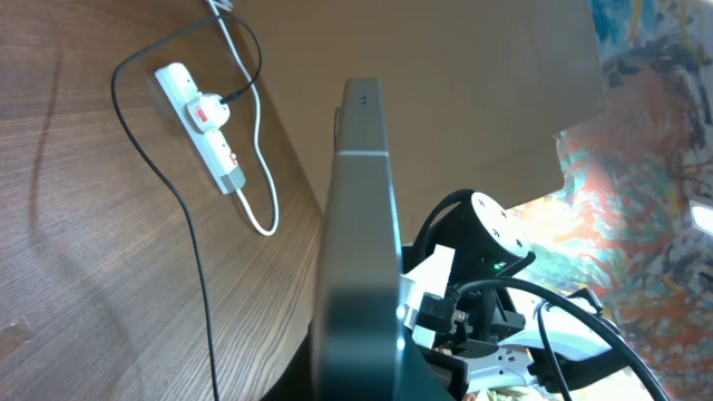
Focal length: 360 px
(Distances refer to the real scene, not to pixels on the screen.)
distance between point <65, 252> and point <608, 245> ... 3009 millimetres
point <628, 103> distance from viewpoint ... 2275 millimetres
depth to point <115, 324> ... 324 millimetres
